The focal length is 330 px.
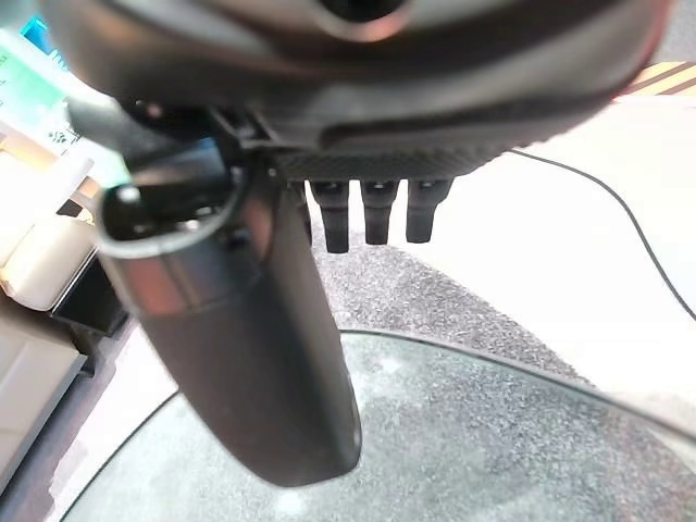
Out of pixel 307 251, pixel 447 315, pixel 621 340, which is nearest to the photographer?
pixel 307 251

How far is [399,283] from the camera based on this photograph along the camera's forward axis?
48.8 centimetres

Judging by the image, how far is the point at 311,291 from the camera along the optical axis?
62mm

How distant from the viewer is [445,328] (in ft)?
1.34

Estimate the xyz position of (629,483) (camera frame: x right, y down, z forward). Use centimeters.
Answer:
(22.1, 16.9, 25.4)

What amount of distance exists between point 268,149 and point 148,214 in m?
0.02

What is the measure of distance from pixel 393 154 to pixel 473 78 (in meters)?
0.02

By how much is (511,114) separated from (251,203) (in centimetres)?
4.2

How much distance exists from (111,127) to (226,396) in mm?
44

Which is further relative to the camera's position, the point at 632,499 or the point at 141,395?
the point at 141,395

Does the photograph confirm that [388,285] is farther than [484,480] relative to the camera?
Yes

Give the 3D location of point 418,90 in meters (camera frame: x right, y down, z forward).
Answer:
(0.010, -0.025, 0.046)

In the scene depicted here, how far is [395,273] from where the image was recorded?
50.2 cm

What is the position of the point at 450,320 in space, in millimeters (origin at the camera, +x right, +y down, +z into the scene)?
(127, 64, 411)

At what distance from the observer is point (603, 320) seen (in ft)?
1.03

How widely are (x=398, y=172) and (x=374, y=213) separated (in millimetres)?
69

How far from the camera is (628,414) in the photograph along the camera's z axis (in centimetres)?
27.3

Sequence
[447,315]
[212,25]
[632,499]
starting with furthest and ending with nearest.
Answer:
1. [447,315]
2. [632,499]
3. [212,25]

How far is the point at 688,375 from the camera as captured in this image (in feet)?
0.85

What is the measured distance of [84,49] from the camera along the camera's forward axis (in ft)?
0.12

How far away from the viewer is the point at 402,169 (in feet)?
0.23

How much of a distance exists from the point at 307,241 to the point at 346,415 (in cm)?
4.3

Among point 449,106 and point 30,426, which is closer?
point 449,106
